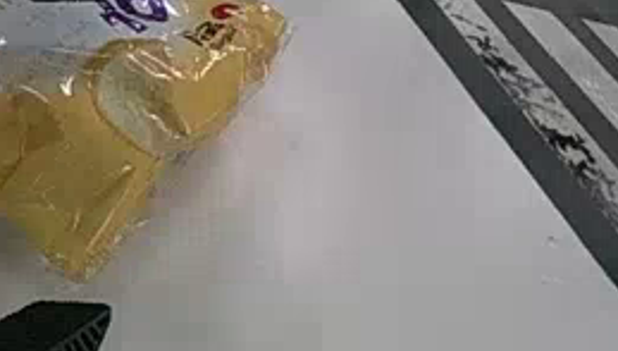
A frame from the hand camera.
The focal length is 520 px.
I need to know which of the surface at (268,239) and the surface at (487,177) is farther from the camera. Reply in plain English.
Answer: Looking at the surface at (268,239) and the surface at (487,177), the one further back is the surface at (487,177).
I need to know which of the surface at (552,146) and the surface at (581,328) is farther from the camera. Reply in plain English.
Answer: Looking at the surface at (552,146) and the surface at (581,328), the one further back is the surface at (552,146).
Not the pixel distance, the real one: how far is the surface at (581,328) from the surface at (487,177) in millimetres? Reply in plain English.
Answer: The segment joining the surface at (581,328) and the surface at (487,177) has a length of 119 millimeters.
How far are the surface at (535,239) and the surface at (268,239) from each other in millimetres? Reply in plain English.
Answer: Taking depth into account, the surface at (535,239) and the surface at (268,239) are 210 millimeters apart.
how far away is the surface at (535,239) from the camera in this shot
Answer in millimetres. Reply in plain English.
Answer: Seen from the camera, the surface at (535,239) lies at a depth of 373 millimeters.
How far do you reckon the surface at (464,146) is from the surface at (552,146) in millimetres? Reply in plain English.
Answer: The real-world distance between the surface at (464,146) and the surface at (552,146) is approximately 2003 millimeters.
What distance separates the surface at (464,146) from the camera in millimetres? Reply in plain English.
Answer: The picture puts the surface at (464,146) at a depth of 409 millimeters.
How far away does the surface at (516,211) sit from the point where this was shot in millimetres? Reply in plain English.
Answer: The picture puts the surface at (516,211) at a depth of 385 millimeters.
